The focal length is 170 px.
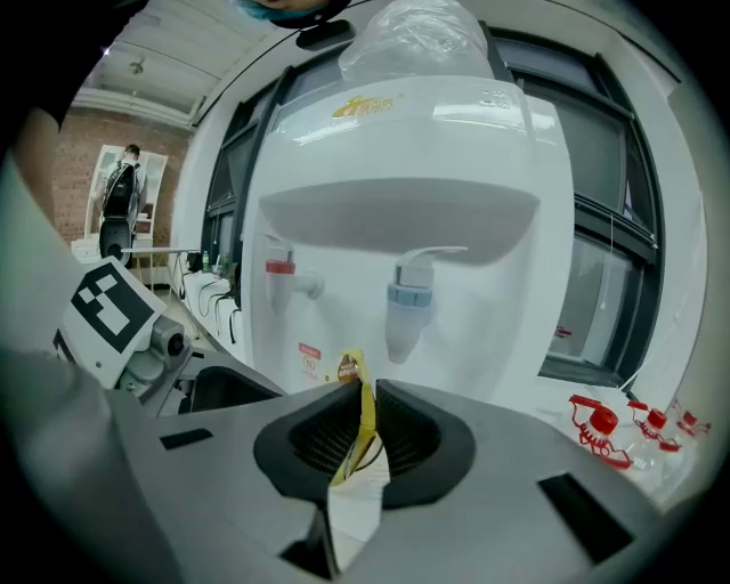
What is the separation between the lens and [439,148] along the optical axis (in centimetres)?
9.3

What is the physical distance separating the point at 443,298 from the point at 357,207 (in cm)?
11.3

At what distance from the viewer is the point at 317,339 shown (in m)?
0.196

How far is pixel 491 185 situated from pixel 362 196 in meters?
0.101

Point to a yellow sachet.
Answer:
(355,376)

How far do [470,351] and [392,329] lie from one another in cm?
8.1

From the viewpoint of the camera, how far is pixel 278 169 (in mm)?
151

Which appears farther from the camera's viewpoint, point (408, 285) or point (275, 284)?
point (275, 284)

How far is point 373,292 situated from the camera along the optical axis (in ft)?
0.531

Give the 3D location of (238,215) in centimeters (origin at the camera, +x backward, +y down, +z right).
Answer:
(-118.6, -63.7, -106.6)

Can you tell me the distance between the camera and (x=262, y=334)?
0.211 meters

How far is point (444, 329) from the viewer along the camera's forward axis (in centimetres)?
13.5

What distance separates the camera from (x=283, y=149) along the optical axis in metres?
0.147

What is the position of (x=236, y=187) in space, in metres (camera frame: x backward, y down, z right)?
(-1.362, -1.058, -1.325)

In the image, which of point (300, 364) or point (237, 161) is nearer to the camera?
point (300, 364)

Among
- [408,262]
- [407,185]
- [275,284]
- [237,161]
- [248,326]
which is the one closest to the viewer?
[408,262]

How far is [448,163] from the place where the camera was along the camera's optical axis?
9.3cm

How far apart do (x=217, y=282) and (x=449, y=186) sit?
1.746 m
